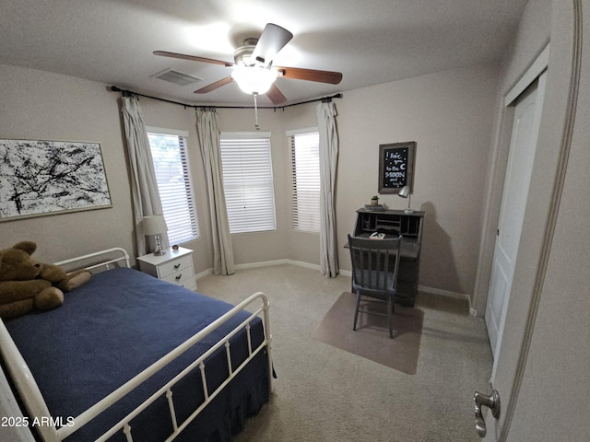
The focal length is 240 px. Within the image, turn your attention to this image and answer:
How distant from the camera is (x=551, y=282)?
406 mm

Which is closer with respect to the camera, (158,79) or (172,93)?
(158,79)

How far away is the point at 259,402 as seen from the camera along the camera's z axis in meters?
1.57

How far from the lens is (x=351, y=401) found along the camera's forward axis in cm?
163

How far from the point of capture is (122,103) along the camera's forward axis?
8.43 feet

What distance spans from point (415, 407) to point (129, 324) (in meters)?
1.93

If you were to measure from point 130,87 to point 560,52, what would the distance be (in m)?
3.31

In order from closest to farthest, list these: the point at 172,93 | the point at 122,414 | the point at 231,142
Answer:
the point at 122,414
the point at 172,93
the point at 231,142

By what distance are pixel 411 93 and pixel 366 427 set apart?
3.05 metres

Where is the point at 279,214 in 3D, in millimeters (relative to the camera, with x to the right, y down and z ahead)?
(-248, -113, 3871)

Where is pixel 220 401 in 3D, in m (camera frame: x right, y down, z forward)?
(-0.41, 0.99, 1.30)

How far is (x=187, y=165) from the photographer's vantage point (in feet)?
11.0

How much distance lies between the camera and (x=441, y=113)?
2520 mm

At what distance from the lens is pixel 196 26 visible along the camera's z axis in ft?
5.09

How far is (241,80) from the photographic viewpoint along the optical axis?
1.62 m

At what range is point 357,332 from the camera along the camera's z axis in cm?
227

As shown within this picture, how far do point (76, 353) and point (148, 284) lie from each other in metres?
0.80

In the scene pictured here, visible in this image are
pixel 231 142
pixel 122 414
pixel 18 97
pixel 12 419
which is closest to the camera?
pixel 12 419

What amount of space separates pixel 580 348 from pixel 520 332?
0.24 meters

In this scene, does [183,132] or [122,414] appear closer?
[122,414]

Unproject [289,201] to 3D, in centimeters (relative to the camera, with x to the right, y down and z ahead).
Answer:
(-10, -32, 383)

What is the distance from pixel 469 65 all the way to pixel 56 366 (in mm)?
3818
